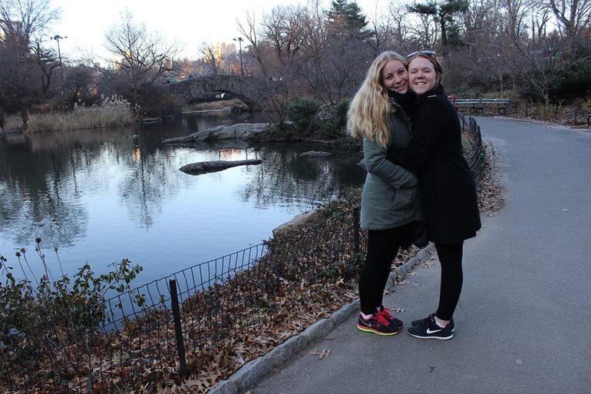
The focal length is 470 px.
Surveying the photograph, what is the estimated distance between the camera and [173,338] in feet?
14.7

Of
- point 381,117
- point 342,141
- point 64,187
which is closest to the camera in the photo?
point 381,117

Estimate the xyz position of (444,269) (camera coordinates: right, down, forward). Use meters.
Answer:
(1.05, 0.51, 3.29)

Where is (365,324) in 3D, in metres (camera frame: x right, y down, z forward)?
(0.54, 0.99, 3.61)

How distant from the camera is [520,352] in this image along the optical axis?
325cm

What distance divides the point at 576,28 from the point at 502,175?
22483 mm

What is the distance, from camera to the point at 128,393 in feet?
9.83

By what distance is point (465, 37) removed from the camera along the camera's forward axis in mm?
41000

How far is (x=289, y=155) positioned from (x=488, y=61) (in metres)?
20.3

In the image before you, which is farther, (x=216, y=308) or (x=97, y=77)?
(x=97, y=77)

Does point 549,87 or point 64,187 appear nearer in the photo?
point 64,187

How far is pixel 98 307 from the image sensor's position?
4980 mm

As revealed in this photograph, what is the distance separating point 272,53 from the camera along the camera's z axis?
57.7 metres

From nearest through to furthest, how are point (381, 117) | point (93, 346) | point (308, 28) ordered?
point (381, 117) → point (93, 346) → point (308, 28)

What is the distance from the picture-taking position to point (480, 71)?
34.5m

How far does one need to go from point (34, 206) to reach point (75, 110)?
90.5 ft

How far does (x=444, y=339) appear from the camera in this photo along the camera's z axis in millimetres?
3434

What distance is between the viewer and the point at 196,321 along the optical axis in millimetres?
4637

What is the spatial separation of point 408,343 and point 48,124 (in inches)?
1509

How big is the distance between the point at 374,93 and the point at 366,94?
2.7 inches

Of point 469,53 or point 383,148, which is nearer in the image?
point 383,148

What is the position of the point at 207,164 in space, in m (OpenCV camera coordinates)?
(-3.47, -1.27, 18.38)

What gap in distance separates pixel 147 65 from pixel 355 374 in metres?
53.0
